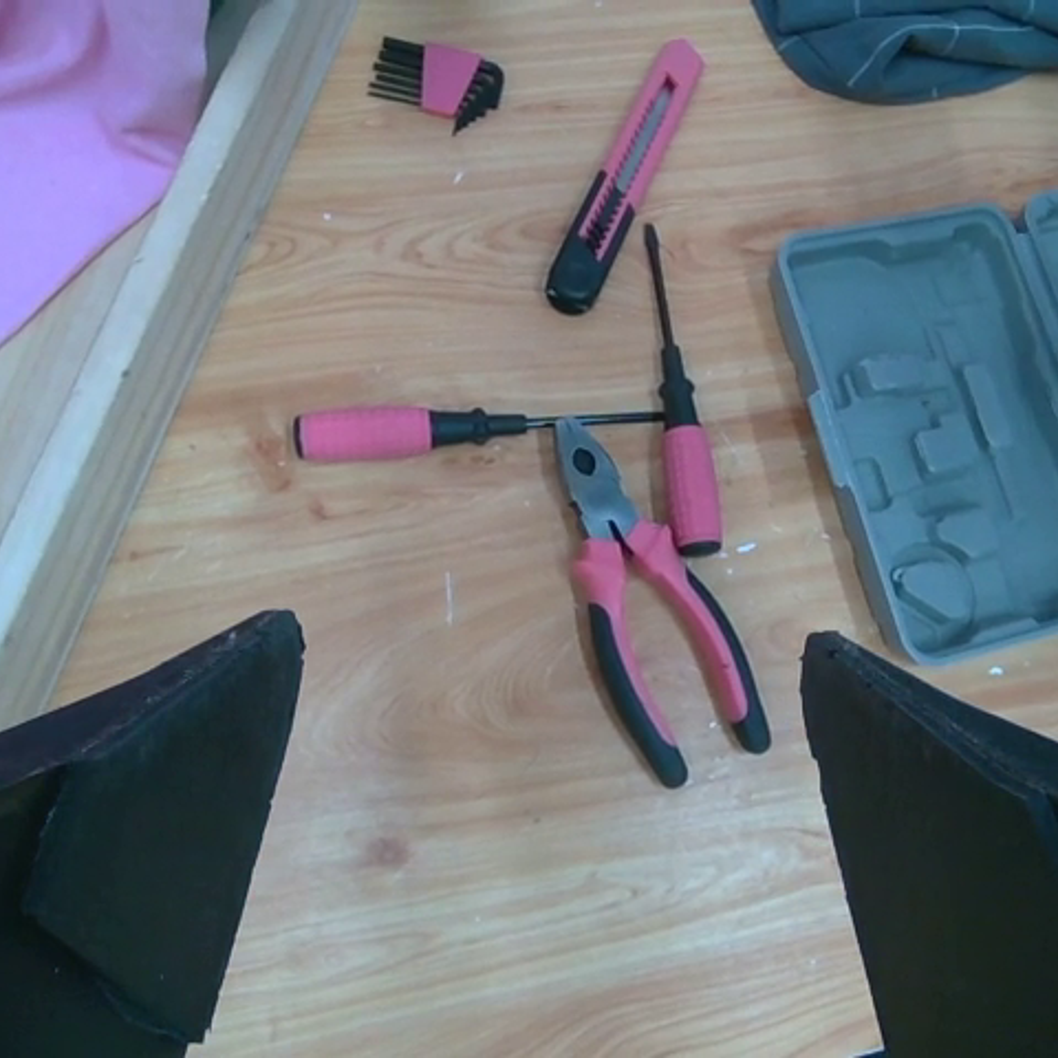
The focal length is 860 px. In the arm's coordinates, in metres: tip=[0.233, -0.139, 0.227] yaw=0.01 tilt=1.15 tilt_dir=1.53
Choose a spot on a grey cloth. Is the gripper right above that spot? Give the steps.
Grey cloth: pixel (858, 49)
Where the gripper would land: (492, 719)
Error right in the image ≈ 0.163 m
Error up in the image ≈ 0.324 m
Image right, in the arm's axes = (cos(yaw), sin(yaw)) = (cos(0.01), sin(0.01)) = (1.000, 0.010)
Image up, in the arm's axes = (-sin(yaw), cos(yaw)) = (-0.010, 1.000)
Move = error right × image right + error up × image up = 0.163 × (1.000, 0.010) + 0.324 × (-0.010, 1.000) = (0.160, 0.326) m
Target = tip + move = (0.233, -0.139) + (0.160, 0.326) = (0.393, 0.187) m
Length of the move = √(0.160² + 0.326²) = 0.363 m
Lined up (within 0.02 m)? 0.363 ≥ 0.02, so no
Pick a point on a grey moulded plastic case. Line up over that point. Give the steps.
Grey moulded plastic case: pixel (1019, 497)
Where the gripper would land: (492, 719)
Error right in the image ≈ 0.237 m
Error up in the image ≈ 0.107 m
Image right, in the arm's axes = (cos(yaw), sin(yaw)) = (cos(0.01), sin(0.01)) = (1.000, 0.010)
Image up, in the arm's axes = (-sin(yaw), cos(yaw)) = (-0.010, 1.000)
Move = error right × image right + error up × image up = 0.237 × (1.000, 0.010) + 0.107 × (-0.010, 1.000) = (0.236, 0.109) m
Target = tip + move = (0.233, -0.139) + (0.236, 0.109) = (0.469, -0.030) m
Length of the move = √(0.236² + 0.109²) = 0.260 m
Already lined up (within 0.02 m)? 0.260 ≥ 0.02, so no
